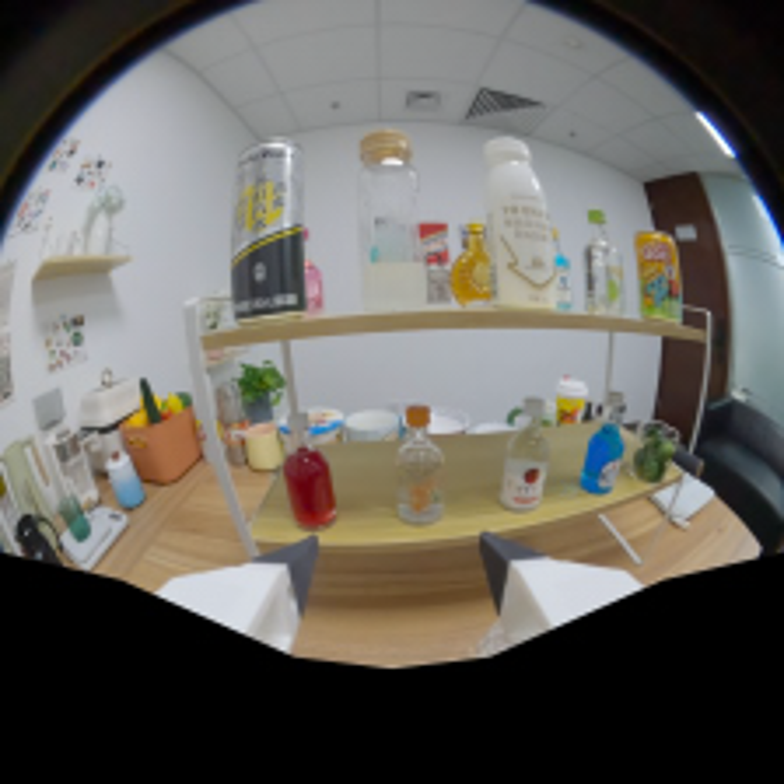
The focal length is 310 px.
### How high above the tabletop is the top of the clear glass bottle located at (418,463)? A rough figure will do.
25 centimetres

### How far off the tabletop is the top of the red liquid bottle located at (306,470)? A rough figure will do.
25 centimetres

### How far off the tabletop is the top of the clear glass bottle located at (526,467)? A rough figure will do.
25 centimetres

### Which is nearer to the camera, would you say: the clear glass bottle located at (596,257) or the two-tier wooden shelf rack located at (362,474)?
the clear glass bottle

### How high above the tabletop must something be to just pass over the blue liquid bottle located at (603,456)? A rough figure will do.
26 centimetres

